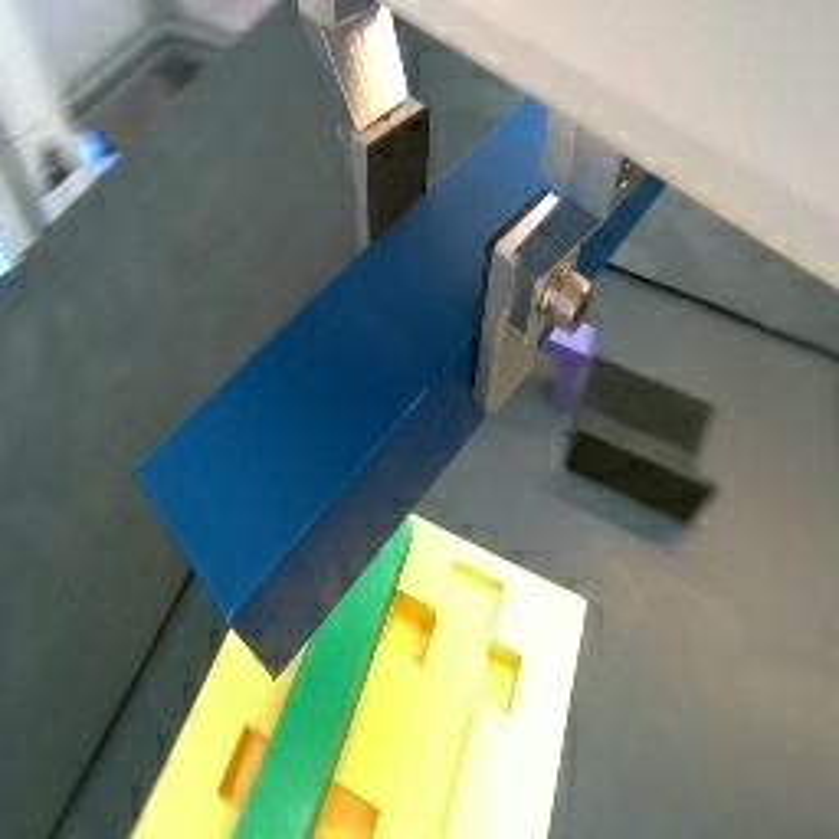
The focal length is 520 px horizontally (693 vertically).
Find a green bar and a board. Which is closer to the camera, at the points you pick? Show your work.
Green bar: at (329, 739), depth: about 30.2 cm
Board: at (496, 706), depth: about 35.3 cm
Compare the depths: 30.2 < 35.3
Answer: green bar
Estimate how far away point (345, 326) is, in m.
0.141
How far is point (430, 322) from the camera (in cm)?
14.1
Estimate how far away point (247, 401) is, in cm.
12.9
